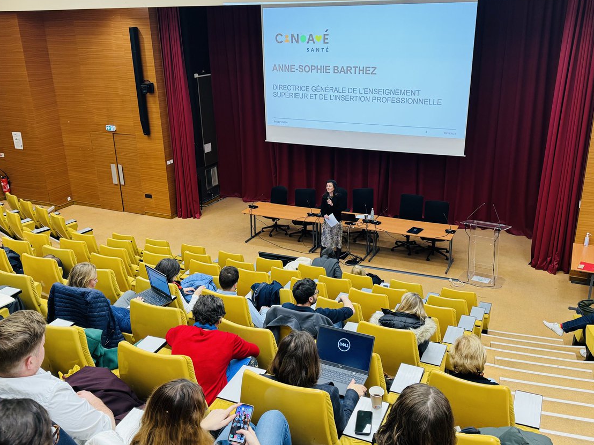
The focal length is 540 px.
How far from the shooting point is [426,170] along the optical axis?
1085cm

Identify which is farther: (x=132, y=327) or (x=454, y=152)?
(x=454, y=152)

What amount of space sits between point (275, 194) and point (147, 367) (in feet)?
26.1

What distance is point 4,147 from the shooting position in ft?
41.2

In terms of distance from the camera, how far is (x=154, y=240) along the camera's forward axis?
8360mm

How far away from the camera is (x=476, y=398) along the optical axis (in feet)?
10.9

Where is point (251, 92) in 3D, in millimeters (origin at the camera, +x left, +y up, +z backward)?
(1015, 2884, -12037)

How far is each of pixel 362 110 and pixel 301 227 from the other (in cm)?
269

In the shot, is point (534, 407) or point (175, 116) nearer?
point (534, 407)

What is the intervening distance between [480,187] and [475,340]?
7559 mm

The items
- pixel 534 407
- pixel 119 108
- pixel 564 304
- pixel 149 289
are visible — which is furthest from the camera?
pixel 119 108

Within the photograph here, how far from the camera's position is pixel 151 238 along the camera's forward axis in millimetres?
10759

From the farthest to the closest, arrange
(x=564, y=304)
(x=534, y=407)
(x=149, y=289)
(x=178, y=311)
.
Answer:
(x=564, y=304), (x=149, y=289), (x=178, y=311), (x=534, y=407)

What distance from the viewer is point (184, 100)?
11.2 meters

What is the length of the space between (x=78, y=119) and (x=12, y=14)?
241 cm

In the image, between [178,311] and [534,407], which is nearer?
[534,407]

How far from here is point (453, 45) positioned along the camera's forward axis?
910cm

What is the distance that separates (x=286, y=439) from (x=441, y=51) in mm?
7944

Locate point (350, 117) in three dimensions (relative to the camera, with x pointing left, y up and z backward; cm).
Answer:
(-102, 199, -1024)

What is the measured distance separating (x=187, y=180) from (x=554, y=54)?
7.45 metres

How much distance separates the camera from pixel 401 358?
4323mm

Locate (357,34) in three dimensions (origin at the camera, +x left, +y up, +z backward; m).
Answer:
(-1.08, 3.37, -9.72)

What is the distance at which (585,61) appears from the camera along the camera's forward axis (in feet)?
26.9
